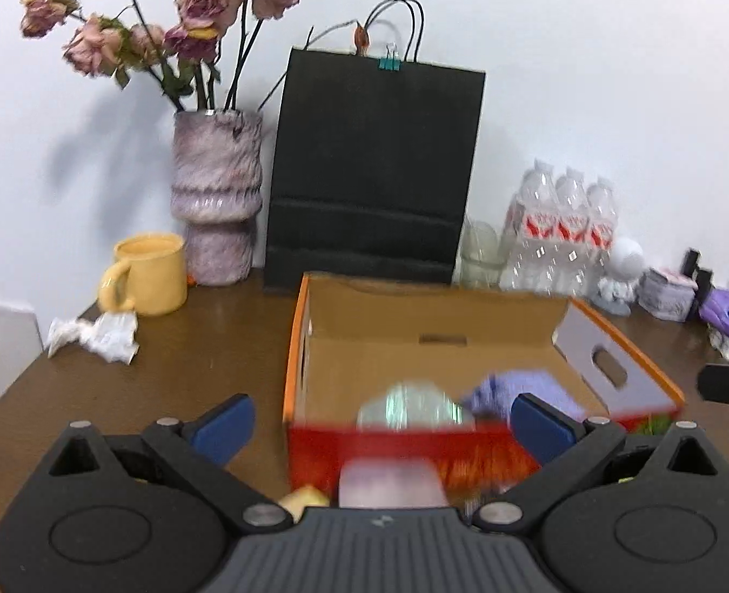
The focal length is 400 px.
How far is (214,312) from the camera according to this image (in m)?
0.481

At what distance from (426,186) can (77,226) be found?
2.065 ft

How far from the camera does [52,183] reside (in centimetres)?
57.4

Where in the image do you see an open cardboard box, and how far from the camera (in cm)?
(429, 314), 45.5 cm

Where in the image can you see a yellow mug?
(148, 274)

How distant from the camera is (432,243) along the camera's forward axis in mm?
527

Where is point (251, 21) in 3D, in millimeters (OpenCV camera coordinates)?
(-177, -414, 493)

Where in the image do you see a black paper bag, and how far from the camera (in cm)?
(370, 173), 49.7 cm

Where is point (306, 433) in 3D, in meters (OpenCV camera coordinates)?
(-0.035, 0.081, 0.229)

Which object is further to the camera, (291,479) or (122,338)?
(122,338)

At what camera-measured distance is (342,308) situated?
1.461 feet

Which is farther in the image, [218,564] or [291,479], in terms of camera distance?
[291,479]

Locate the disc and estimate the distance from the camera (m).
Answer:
[413, 406], 0.265 m

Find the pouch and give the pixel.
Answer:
[510, 390]

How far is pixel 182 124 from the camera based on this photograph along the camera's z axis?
45.0 cm

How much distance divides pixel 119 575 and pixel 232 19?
47.8 centimetres

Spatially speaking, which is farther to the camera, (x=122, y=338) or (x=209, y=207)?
(x=209, y=207)

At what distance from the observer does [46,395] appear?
0.289 meters

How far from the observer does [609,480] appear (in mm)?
76

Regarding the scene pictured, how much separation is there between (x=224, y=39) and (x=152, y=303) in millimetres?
408

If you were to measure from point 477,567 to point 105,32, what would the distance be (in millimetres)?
510

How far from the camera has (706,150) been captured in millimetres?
571
